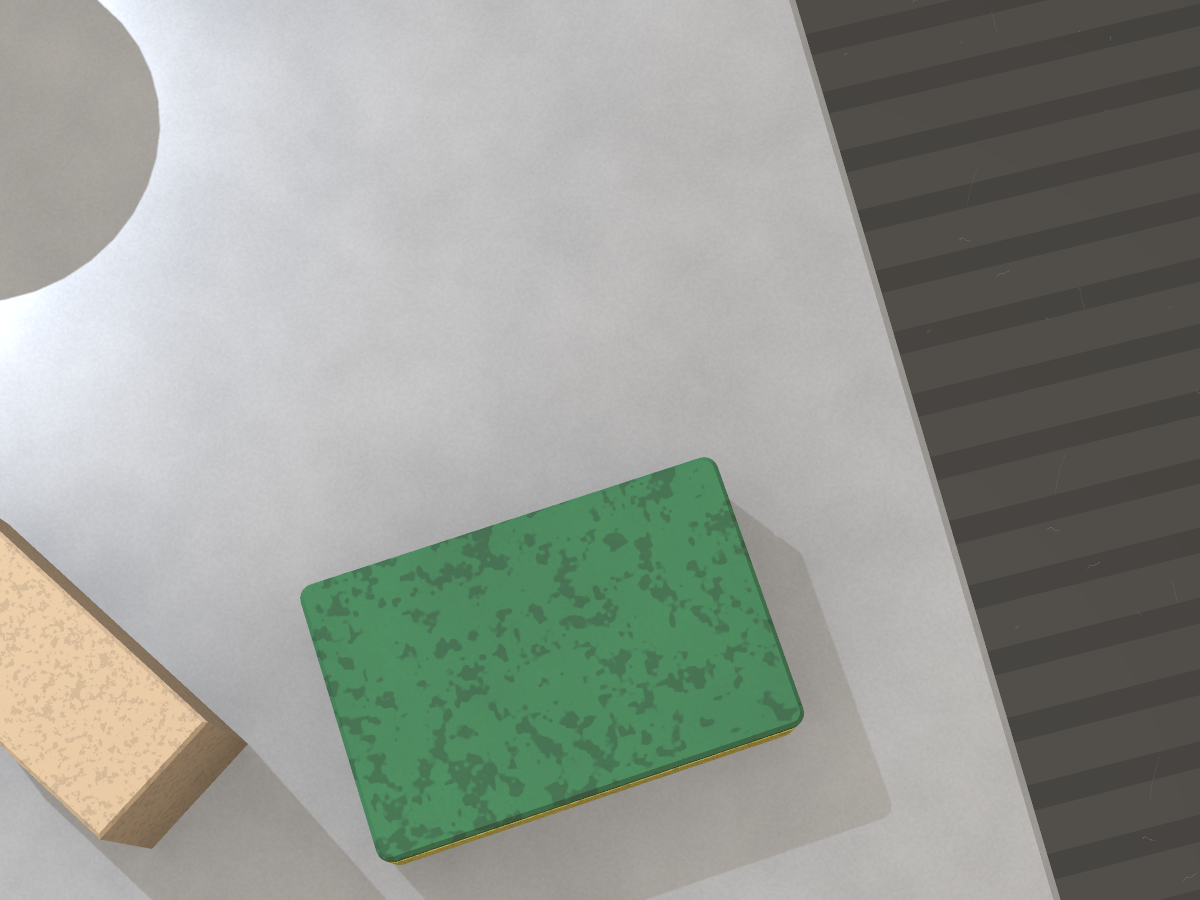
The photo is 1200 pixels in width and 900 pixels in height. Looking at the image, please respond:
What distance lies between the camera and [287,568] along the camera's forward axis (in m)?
0.482

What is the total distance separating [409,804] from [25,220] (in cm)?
17.3

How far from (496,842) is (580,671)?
48 millimetres

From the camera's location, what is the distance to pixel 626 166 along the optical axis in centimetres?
50.5

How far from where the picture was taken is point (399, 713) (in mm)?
450

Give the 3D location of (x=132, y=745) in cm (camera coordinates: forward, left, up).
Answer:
(42.1, 9.5, -6.0)

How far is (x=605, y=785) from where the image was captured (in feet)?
1.466

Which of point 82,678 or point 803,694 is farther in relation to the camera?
point 803,694

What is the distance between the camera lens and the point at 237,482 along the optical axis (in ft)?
1.597

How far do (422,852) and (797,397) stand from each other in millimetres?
139

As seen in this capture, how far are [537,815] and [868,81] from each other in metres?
1.032

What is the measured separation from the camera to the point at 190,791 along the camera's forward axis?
457 mm

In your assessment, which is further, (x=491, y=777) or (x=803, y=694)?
(x=803, y=694)

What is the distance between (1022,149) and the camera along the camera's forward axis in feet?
4.597

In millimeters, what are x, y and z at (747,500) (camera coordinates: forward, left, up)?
(486, -35, -12)

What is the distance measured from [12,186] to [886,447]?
22.0 cm

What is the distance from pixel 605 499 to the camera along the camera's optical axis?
0.461 metres

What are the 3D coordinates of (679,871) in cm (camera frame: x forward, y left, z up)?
(46.7, -1.8, -9.5)

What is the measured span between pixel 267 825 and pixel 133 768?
0.057 meters

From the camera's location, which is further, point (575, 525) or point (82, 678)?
point (575, 525)

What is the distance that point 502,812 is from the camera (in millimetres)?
445
